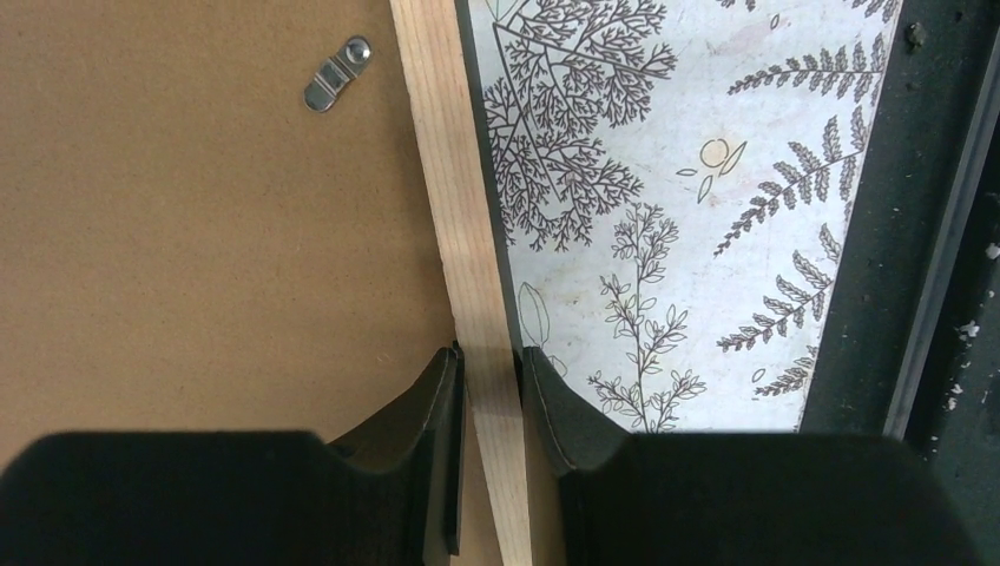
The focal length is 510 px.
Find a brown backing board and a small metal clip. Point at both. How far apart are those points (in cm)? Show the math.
Brown backing board: at (223, 297), depth ≈ 15.5 cm
Small metal clip: at (342, 67), depth ≈ 12.9 cm
Offset in the image plane ≈ 7.4 cm
Depth offset = 15.5 - 12.9 = 2.6 cm
Distance = √(offset in the image plane² + depth offset²) = √(7.4² + 2.6²) = 7.8 cm
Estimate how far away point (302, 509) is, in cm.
3.2
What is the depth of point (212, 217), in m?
0.15
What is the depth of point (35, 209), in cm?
15.2
